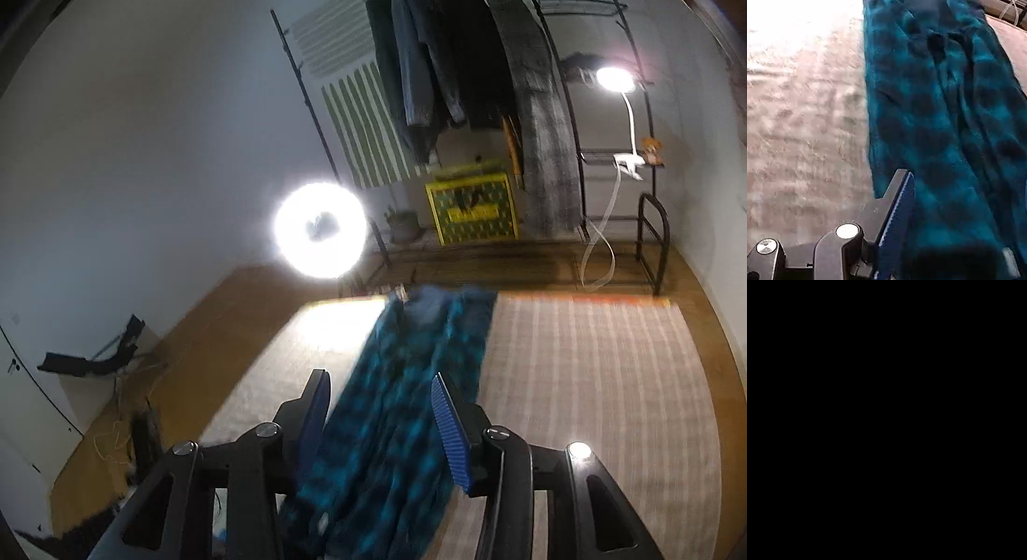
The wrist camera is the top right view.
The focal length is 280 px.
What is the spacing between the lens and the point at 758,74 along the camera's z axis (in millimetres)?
369

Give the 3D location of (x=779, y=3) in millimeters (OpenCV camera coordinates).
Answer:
(-227, -249, 478)

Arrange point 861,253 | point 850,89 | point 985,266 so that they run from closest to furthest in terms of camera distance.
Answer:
1. point 861,253
2. point 985,266
3. point 850,89

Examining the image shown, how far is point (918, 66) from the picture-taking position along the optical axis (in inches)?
15.14

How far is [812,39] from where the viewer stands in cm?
43.1

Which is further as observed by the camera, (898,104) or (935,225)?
(898,104)

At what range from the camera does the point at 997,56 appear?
43.8 centimetres

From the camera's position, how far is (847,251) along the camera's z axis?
0.258ft

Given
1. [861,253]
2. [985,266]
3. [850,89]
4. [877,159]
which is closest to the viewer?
[861,253]

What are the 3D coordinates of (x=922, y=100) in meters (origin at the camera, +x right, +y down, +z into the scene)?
(0.045, -0.051, 0.354)

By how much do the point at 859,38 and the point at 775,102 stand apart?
0.187 metres

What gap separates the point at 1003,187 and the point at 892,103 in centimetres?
16.4

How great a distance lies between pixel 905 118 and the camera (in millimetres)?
329

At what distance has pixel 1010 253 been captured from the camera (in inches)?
9.43

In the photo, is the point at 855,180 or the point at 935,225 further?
the point at 855,180

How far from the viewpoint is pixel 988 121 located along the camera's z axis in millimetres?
364

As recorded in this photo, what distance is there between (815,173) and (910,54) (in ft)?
0.708

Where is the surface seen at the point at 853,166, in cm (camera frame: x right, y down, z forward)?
(-3.8, 2.9, 31.2)

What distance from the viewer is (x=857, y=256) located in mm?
80

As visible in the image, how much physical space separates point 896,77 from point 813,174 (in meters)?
0.162

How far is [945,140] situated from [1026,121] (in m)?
0.145

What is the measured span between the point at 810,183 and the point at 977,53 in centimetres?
32.9
